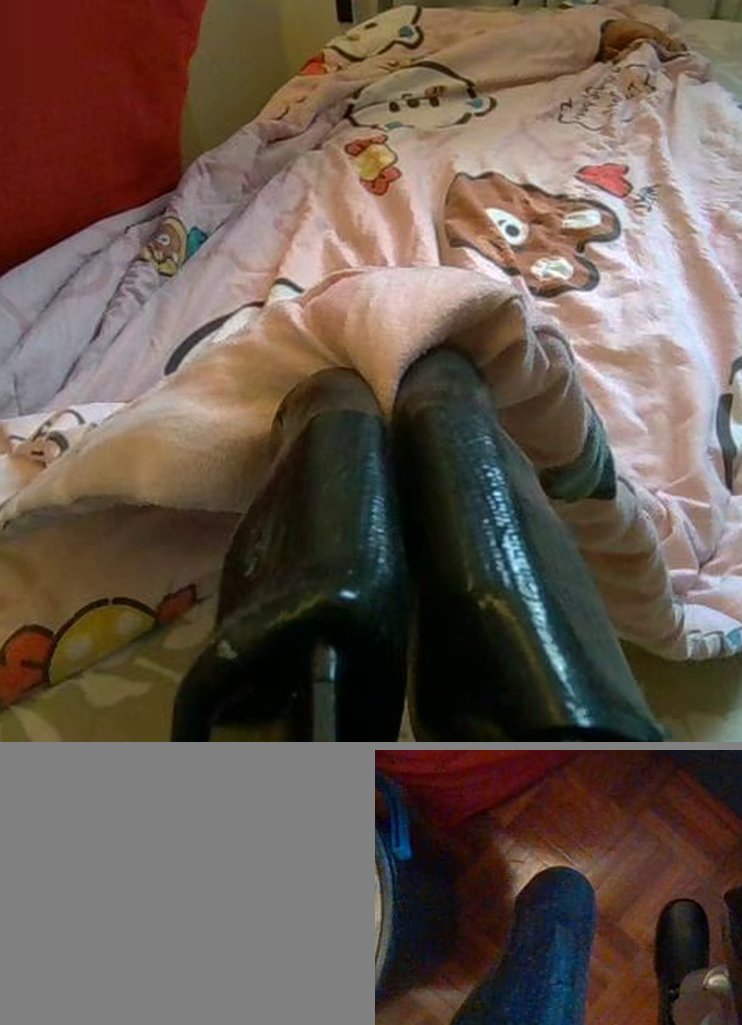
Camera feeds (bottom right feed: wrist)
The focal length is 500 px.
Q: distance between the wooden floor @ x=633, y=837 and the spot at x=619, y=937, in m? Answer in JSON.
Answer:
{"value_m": 0.137}
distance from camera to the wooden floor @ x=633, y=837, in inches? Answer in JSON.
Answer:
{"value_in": 26.3}
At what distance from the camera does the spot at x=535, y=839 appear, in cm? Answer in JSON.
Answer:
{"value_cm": 68.3}
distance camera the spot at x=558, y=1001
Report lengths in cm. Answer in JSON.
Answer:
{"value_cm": 6.4}
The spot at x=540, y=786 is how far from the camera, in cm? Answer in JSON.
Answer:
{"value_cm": 68.2}
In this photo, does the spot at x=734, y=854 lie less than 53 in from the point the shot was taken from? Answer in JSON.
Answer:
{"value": true}
